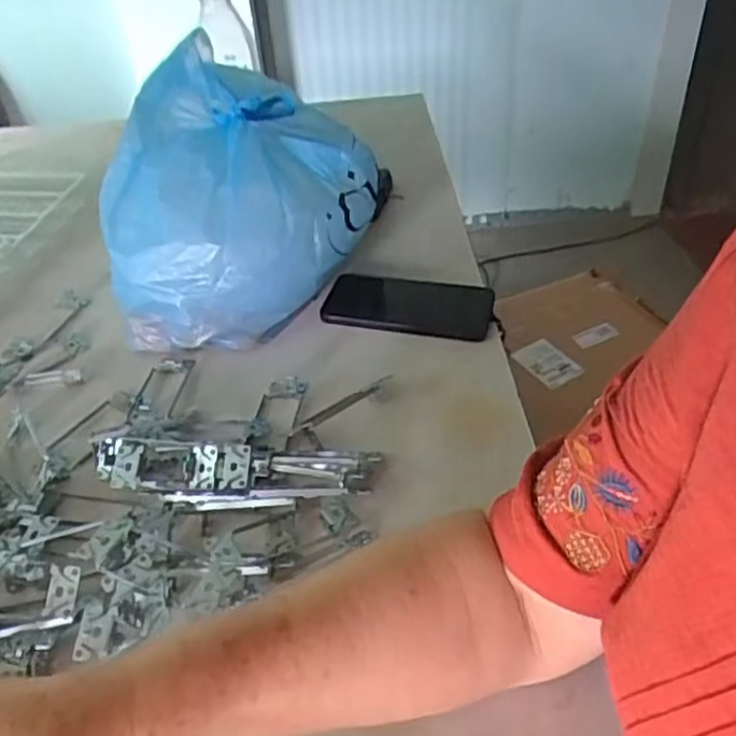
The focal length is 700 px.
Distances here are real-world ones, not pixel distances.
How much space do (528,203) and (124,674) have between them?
6.637 ft

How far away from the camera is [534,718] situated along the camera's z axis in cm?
39.9

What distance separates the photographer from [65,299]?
2.434 ft

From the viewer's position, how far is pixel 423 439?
0.576m

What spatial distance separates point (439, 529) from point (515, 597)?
0.054m

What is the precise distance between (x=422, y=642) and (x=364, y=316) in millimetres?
388

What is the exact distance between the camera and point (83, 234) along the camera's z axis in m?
0.854

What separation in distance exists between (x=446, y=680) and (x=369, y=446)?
0.228 m

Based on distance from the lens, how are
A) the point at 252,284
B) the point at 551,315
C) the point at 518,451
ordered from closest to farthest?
the point at 518,451 < the point at 252,284 < the point at 551,315

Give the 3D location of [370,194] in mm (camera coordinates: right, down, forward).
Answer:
(3, -173, 695)

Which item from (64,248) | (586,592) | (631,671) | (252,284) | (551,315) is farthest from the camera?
(551,315)

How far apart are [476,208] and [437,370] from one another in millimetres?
1410

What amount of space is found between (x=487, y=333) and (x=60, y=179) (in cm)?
60.0

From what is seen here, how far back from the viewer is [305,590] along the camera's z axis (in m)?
0.335

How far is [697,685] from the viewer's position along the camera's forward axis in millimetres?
267

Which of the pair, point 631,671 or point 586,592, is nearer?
point 631,671

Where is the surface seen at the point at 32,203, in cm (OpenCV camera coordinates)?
(-43.7, -21.4, 90.9)

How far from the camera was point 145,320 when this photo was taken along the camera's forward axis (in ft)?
2.184

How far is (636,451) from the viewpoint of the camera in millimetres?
313

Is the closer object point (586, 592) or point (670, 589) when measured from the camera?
point (670, 589)

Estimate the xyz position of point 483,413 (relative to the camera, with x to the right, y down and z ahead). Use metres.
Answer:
(0.099, 0.039, 0.596)

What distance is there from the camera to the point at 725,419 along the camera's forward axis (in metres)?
0.262

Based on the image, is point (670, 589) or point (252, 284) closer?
point (670, 589)
